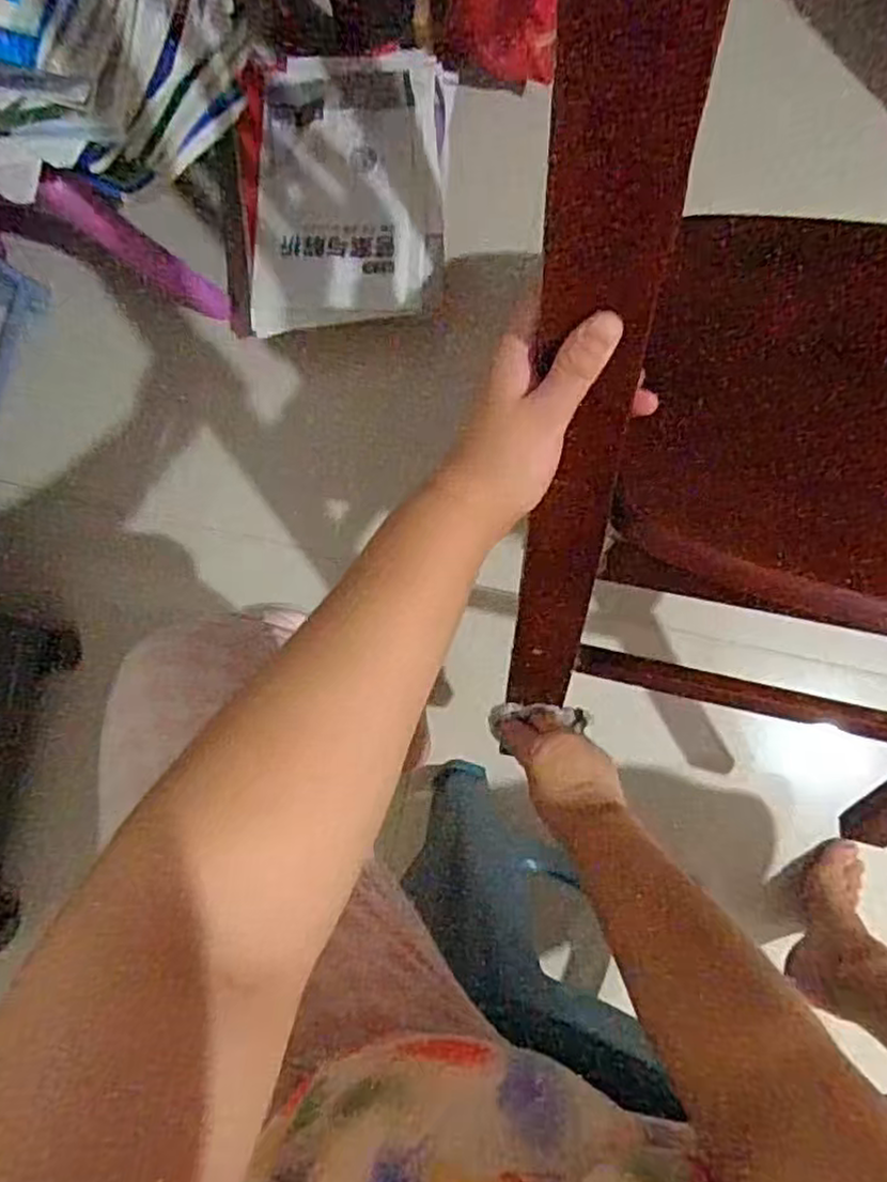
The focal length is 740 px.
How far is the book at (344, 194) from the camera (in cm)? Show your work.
Opposite edges: (344, 58), (344, 325)
True span ≈ 32.3 cm
Span in pixels = 325 - 58 = 267 px
Distance = focal length · true span / span in pixels = 740 · 32.3 / 267 = 89.5 cm
